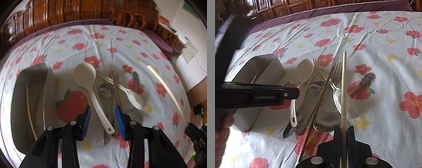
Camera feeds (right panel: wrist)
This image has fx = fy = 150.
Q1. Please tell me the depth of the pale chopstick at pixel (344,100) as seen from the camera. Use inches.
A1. Around 5.9 inches.

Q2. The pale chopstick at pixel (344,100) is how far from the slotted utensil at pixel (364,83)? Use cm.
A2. About 15.1 centimetres, straight-line.

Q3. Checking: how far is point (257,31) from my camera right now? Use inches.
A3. It's 53.5 inches away.

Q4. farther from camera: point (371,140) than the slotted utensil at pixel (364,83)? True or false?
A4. false

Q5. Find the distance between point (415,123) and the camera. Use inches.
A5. Depth: 7.6 inches.

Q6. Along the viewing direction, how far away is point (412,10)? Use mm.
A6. The depth is 741 millimetres.

